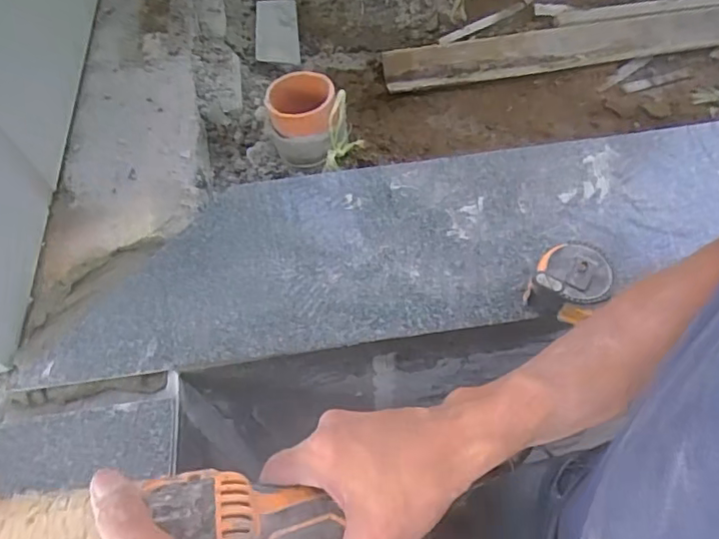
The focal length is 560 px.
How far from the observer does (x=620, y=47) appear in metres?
0.848

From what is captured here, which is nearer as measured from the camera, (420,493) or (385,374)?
(420,493)

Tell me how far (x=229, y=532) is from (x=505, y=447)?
17.1cm

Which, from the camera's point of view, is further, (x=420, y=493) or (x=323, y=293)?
(x=323, y=293)

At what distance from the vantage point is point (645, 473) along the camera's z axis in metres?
0.199

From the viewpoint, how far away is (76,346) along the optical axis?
531mm

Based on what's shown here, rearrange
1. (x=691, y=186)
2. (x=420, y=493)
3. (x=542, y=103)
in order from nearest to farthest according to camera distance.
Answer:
1. (x=420, y=493)
2. (x=691, y=186)
3. (x=542, y=103)

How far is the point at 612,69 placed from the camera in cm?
84.6

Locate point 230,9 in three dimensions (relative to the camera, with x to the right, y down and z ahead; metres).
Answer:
(-0.239, -0.484, 1.022)

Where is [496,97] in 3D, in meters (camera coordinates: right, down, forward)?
(0.206, -0.259, 0.831)

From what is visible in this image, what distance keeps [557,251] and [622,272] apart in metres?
0.086

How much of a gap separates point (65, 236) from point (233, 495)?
43.5 cm

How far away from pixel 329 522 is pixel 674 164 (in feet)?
1.736

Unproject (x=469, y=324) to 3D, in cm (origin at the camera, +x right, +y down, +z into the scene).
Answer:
(10.2, 5.1, 52.2)

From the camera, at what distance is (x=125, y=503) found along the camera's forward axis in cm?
31.0

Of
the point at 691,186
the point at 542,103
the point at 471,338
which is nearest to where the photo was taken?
the point at 471,338

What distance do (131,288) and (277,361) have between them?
0.173 metres

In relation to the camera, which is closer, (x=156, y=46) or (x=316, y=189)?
(x=316, y=189)

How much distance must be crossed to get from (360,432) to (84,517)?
164 millimetres

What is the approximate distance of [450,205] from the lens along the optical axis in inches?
23.53

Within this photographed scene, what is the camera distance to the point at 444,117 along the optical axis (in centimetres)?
81.1

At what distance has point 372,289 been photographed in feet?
1.797

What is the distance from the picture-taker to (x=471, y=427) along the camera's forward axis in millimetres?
344
